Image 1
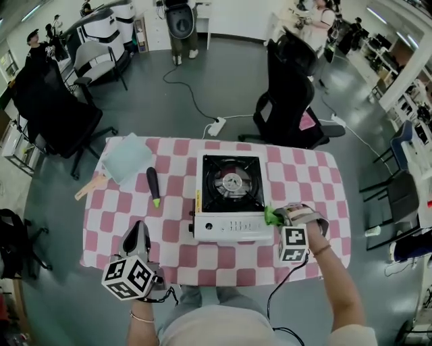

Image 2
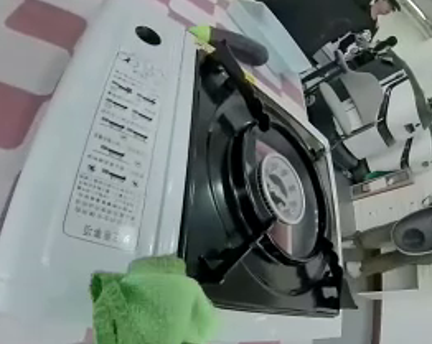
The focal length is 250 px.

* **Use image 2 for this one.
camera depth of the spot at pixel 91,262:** 0.097 m.
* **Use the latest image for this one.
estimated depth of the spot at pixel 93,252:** 0.099 m.
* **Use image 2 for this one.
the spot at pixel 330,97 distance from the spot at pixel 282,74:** 1.739 m.
